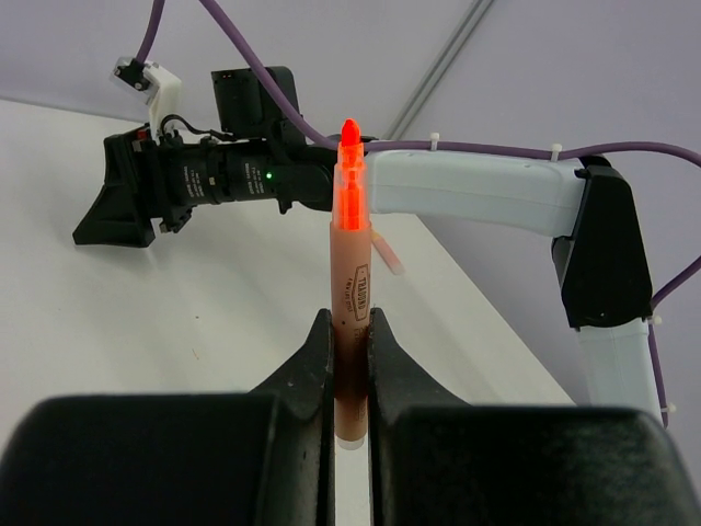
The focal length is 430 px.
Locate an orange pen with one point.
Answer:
[353,297]

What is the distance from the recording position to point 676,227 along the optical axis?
66.9 centimetres

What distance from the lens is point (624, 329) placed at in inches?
13.41

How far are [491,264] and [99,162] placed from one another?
70.6 centimetres

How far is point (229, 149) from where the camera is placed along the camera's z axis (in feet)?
1.29

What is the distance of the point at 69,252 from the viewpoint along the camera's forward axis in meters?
0.42

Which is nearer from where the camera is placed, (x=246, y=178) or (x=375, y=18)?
(x=246, y=178)

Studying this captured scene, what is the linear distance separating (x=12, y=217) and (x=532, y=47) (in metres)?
0.85

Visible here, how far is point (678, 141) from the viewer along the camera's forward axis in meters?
0.66

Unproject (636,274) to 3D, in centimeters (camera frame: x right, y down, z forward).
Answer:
(20.7, 0.7, 31.4)

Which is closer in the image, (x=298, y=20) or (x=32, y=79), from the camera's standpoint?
(x=32, y=79)

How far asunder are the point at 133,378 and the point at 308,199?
215mm

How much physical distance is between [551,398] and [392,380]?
70.9 centimetres

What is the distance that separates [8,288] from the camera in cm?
36.3

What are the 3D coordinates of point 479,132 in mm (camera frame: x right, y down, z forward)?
(254, -276, 885)

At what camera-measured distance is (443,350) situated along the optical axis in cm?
63.4

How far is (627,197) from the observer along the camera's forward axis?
0.976ft

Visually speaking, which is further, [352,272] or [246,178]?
[246,178]
